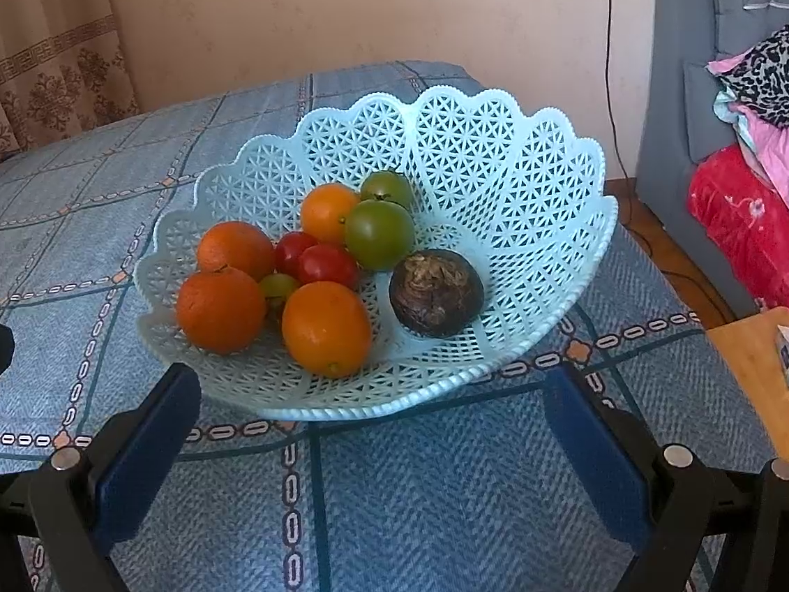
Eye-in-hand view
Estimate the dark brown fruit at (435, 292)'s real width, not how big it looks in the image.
3.8 centimeters
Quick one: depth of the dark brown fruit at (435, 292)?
17.2 centimeters
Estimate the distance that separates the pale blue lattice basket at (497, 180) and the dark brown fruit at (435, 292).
8.9 centimeters
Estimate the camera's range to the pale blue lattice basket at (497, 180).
22.7 centimeters
